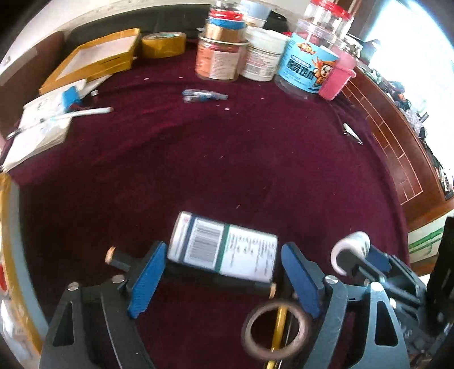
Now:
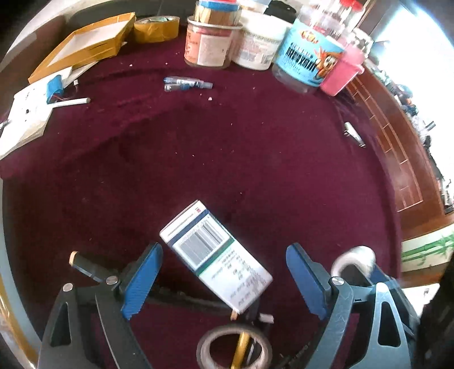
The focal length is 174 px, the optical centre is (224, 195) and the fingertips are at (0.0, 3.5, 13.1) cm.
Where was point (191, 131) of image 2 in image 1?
[215, 136]
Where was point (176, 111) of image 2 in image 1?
[199, 119]
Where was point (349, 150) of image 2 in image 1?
[350, 148]
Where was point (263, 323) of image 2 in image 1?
[296, 298]
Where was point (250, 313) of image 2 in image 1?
[285, 287]
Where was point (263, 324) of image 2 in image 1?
[296, 299]
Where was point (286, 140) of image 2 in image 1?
[295, 142]
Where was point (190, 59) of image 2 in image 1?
[203, 73]
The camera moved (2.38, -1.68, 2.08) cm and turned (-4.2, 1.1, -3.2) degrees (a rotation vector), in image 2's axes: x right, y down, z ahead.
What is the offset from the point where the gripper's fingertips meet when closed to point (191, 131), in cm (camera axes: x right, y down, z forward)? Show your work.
Same point in image 1: (215, 136)
Lens distortion: small
Corrected for the turn = (215, 136) rotated by (4.2, -1.1, 3.2) degrees = (215, 121)
Shift in x = 215 - 191 = 24 px
Pixels from centre = 215 - 224 = -9 px
Depth = (focal length * move right - pixels from centre * move ahead) / shift = (174 * 2.38 - (-9) * 2.08) / 24 = (414.12 - (-18.72)) / 24 = 432.84 / 24 = 18.0 cm
Right of the camera: about -3.6 cm
Down from the camera: about -7.1 cm
From the fingertips = (right, down, depth) - fingertips = (-3.6, -7.1, 18.0) - (0.0, 3.5, 13.1) = (-3.6, -10.6, 4.9) cm
Is that point where the fingertips would close? no
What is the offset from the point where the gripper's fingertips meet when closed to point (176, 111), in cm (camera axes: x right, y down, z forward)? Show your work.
Same point in image 1: (199, 119)
Lens distortion: too large to triangulate
Depth by eye: about 18.1 cm
Right of the camera: about -5.5 cm
Down from the camera: about -9.8 cm
From the fingertips = (right, down, depth) - fingertips = (-5.5, -9.8, 18.1) - (0.0, 3.5, 13.1) = (-5.5, -13.3, 5.0) cm
Is that point where the fingertips would close? no
